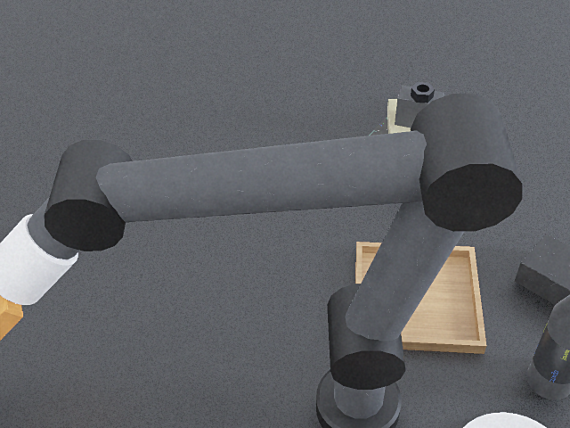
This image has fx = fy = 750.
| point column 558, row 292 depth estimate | 1046 mm. |
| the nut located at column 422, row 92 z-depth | 1217 mm. |
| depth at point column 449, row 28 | 1543 mm. |
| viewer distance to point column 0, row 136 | 1339 mm. |
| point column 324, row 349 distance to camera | 1024 mm. |
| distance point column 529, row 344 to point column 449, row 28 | 766 mm. |
